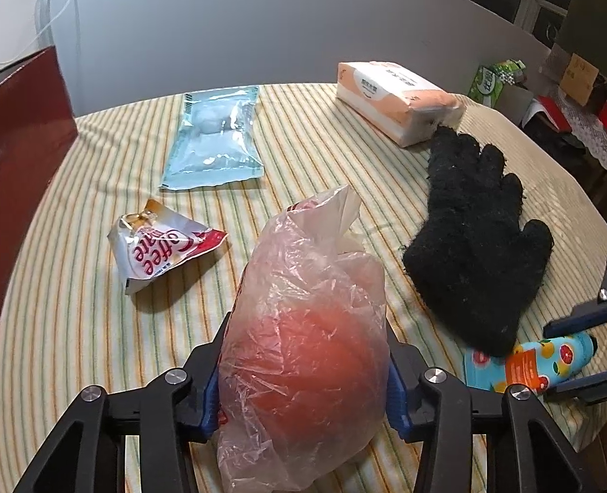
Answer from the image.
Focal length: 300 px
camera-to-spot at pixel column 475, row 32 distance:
57 cm.
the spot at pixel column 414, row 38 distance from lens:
58 cm.
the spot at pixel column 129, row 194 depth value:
18 cm.
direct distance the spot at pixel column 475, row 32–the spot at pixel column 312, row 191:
82 cm.
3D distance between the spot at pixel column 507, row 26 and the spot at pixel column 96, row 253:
107 cm.
